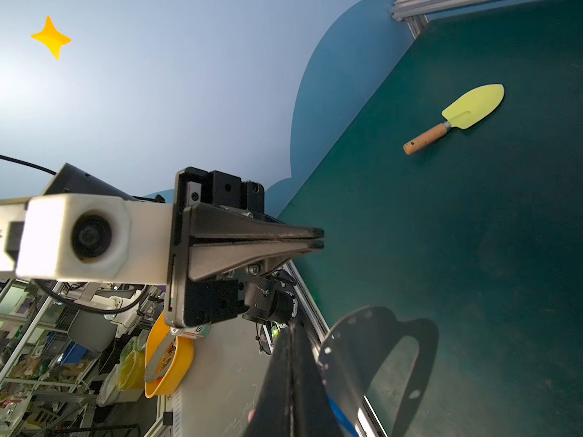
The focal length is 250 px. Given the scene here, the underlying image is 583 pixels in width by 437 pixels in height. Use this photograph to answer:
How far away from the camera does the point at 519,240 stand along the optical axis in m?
0.338

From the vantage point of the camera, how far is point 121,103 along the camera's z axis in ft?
1.734

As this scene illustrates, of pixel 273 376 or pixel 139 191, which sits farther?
pixel 139 191

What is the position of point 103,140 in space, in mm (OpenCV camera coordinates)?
(-431, -170, 549)

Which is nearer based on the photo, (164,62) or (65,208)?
(65,208)

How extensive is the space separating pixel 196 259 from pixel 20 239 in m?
0.072

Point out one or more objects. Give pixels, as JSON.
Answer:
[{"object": "keyring", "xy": [360, 341]}]

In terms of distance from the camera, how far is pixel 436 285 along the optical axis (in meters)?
0.387

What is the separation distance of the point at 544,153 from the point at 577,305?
201 mm

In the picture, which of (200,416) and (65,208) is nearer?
(65,208)

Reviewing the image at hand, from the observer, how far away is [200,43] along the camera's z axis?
53.0 cm

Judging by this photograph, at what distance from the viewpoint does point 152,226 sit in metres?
0.142

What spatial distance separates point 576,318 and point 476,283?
9.2cm

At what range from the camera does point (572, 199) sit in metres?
0.317

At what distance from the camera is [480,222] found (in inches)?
14.92

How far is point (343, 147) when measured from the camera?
2.258 ft

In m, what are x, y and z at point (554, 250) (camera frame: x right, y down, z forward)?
(0.327, 0.036, 0.312)

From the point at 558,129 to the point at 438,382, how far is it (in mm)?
380
